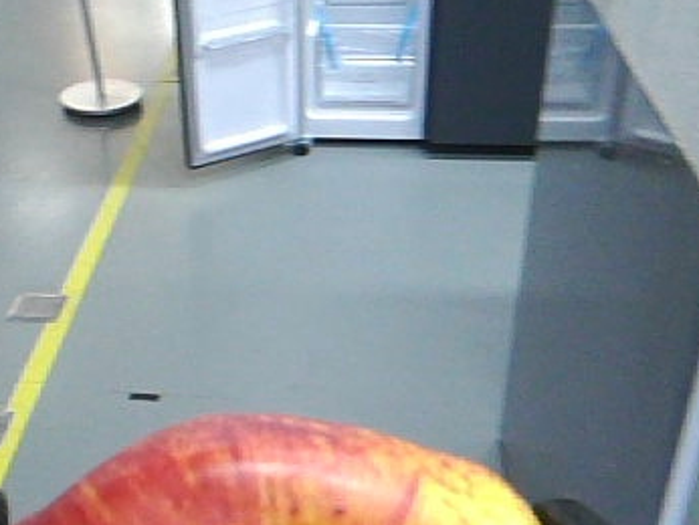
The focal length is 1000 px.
Tell me the distance between the camera and the surface at (79,334). Measure in feet.
Answer: 7.4 ft
Give an estimate of the distance between the surface at (304,223) and the surface at (409,378). Measure in feet.
Answer: 2.4 ft
Is the surface at (409,378) at less than 10 ft from the camera? Yes or no?
Answer: yes
I'd like the distance from the camera to the surface at (401,160). Measure in feet.
Answer: 10.0 ft
What's the depth to the surface at (227,106) in feet?
Answer: 9.4 ft
Estimate the distance between the camera and the surface at (239,380). Measure in feet.
Answer: 6.9 ft
So which is further, the surface at (304,223) or the surface at (566,97)?
Answer: the surface at (304,223)
